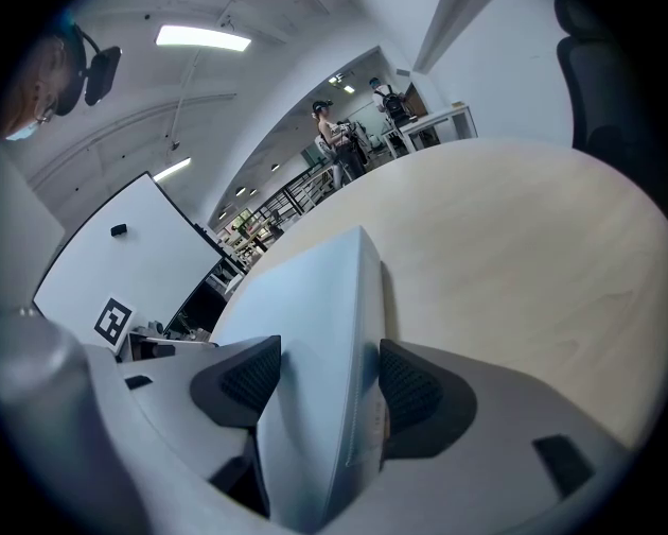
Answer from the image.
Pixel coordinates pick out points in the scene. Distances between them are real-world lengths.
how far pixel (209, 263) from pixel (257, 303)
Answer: 111.3 cm.
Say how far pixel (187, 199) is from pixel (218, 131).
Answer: 359.4 cm.
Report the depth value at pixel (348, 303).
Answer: 10.6 cm.
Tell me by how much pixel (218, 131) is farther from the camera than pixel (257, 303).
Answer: 243.3 cm.
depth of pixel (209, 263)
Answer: 93.4 cm.
